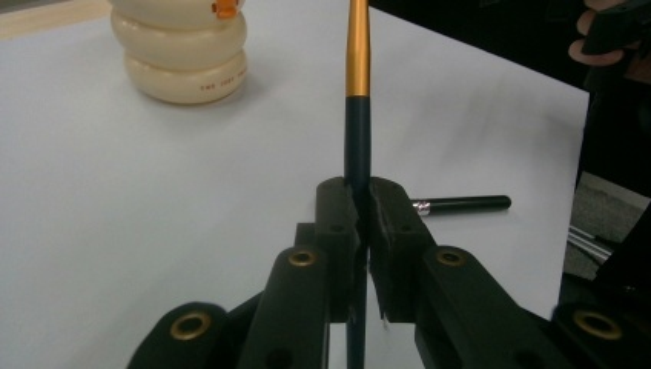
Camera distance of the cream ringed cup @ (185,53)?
It's about 24.4cm away.

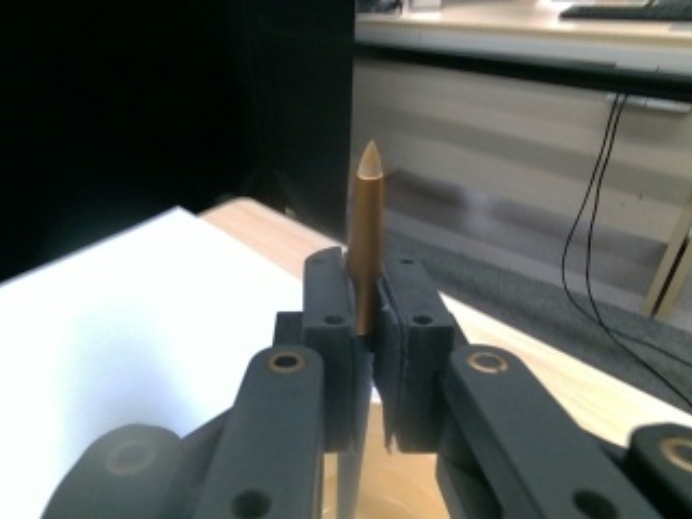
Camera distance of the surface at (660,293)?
It's about 138.9cm away.

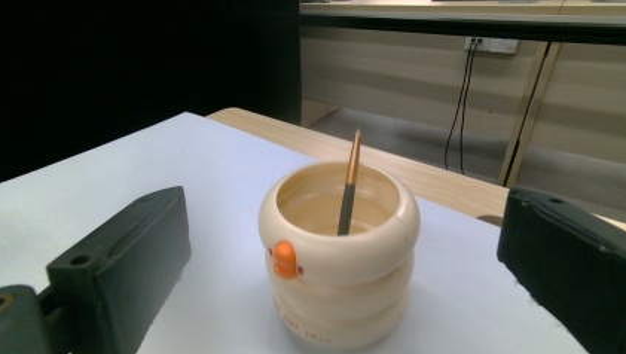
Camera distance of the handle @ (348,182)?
It's about 22.9cm away.

